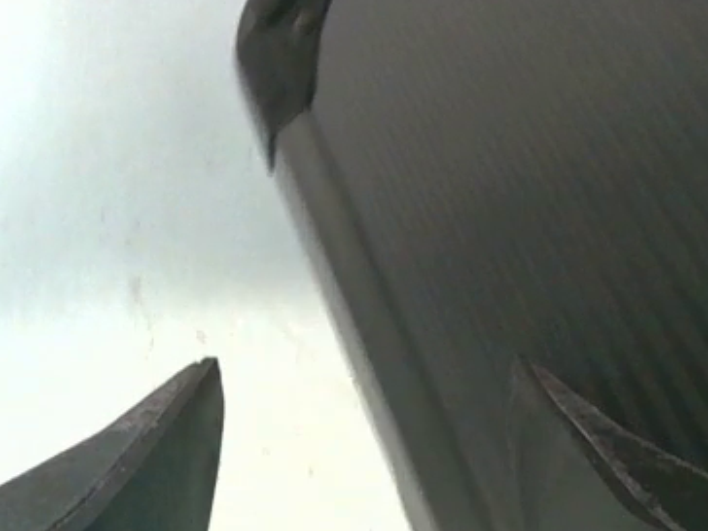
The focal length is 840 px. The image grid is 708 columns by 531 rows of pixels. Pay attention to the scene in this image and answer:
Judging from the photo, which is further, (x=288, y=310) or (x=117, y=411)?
(x=117, y=411)

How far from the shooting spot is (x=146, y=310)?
38.2 centimetres

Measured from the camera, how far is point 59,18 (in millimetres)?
469

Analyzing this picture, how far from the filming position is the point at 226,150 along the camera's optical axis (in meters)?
0.36

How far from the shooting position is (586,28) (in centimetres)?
16.2

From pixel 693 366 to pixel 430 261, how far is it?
59 mm

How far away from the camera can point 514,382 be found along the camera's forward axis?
0.14 meters

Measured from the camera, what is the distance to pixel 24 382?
1.450 ft

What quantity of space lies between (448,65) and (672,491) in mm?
117

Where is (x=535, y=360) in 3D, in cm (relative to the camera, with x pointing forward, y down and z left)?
(15.6, 1.8, -3.4)

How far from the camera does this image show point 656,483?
3.55 inches

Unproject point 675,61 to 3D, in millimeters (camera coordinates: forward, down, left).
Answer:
(148, -36, -57)

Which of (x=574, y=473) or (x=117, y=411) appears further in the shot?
(x=117, y=411)

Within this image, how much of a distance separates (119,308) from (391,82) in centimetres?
24.4

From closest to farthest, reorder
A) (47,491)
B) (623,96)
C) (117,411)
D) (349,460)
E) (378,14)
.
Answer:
1. (47,491)
2. (623,96)
3. (378,14)
4. (349,460)
5. (117,411)

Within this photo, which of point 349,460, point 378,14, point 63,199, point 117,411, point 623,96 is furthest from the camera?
point 63,199

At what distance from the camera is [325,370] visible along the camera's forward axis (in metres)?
0.31

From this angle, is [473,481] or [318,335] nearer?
[473,481]

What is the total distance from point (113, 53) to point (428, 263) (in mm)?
305

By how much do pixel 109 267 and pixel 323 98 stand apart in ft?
0.76

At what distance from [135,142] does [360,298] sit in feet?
0.83

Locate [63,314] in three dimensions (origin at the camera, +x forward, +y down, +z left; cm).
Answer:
(42.6, 2.5, 14.7)

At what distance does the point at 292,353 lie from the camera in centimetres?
31.9
